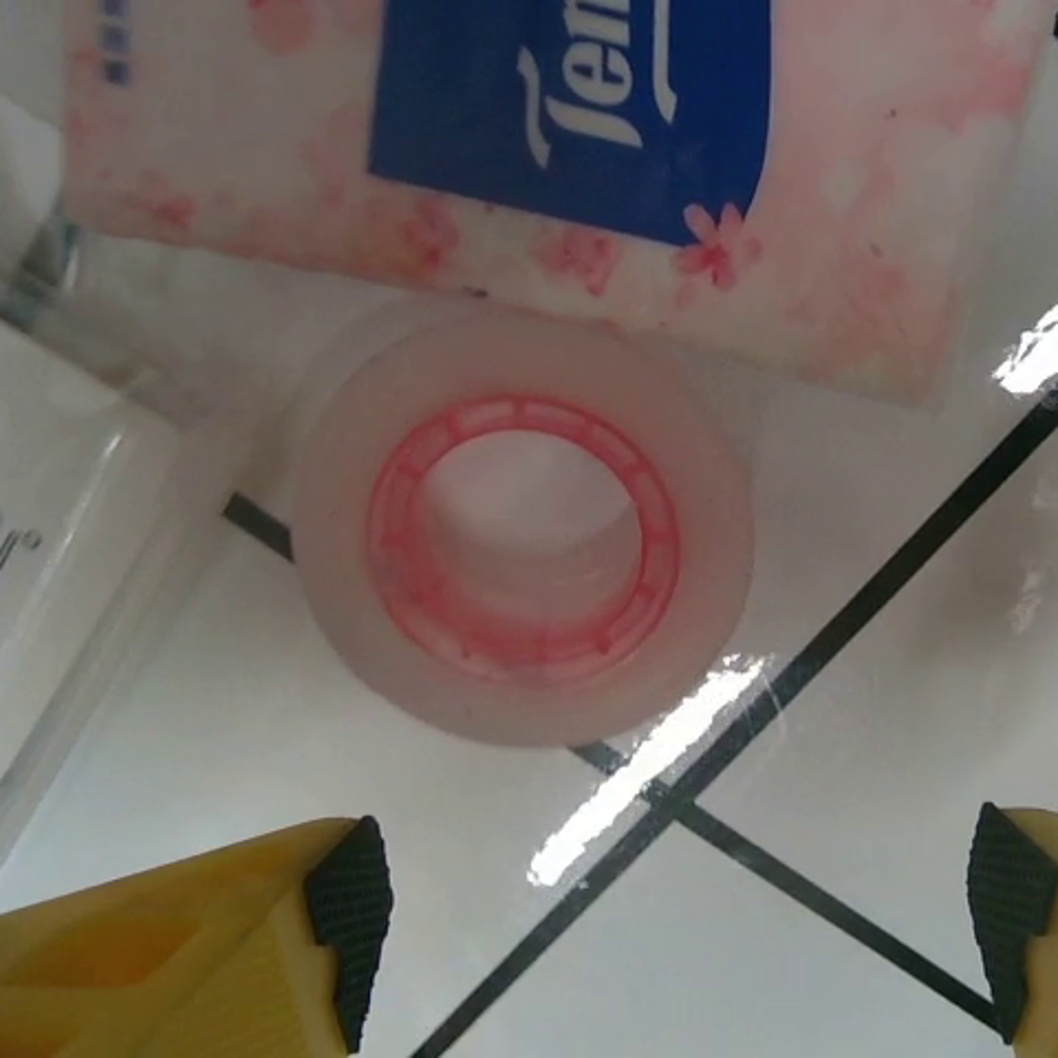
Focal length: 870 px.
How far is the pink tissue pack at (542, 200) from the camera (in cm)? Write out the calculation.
Actual span ≈ 7.5 cm
Edge pixels: (69, 200), (992, 200)
Span in the image = 992 - 69 = 923 px
Depth = focal length · actual span / span in the image = 870 · 7.5 / 923 = 7.1 cm
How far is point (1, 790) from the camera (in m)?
0.120
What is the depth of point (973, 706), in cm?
11.5
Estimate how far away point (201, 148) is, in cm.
6.7
